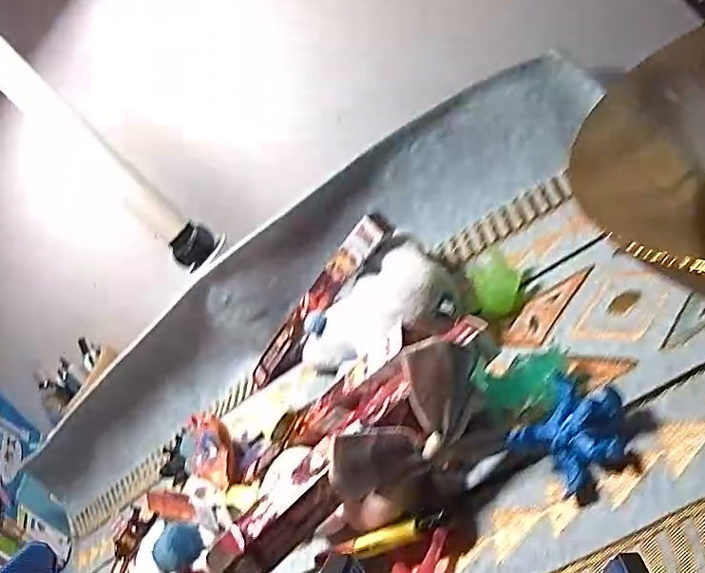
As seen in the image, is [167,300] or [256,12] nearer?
[256,12]

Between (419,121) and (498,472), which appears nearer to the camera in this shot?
(498,472)

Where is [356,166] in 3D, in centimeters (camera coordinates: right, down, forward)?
(0.1, -9.1, 44.0)

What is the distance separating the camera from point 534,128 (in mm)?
410

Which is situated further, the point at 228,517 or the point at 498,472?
the point at 228,517

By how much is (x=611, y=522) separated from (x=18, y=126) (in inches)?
23.36

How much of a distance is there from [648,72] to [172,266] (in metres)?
0.446

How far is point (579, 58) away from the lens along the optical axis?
0.429 meters

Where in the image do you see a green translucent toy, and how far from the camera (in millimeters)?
(497,283), 336 millimeters

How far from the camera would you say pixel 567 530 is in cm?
20.3

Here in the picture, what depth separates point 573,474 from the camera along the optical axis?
8.34 inches

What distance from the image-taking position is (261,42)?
457 millimetres

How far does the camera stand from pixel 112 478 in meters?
0.574

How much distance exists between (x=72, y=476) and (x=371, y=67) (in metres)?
0.518

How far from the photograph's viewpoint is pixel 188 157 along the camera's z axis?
511 mm

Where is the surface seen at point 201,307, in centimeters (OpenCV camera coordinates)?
(-12.5, 1.3, 47.8)

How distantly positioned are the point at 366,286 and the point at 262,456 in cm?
13.2

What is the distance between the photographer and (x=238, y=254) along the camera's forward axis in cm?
45.7

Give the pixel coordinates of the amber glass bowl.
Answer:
(649, 164)

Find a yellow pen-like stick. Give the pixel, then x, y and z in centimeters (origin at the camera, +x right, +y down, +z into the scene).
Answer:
(383, 537), at (1.2, 11.2, 24.7)
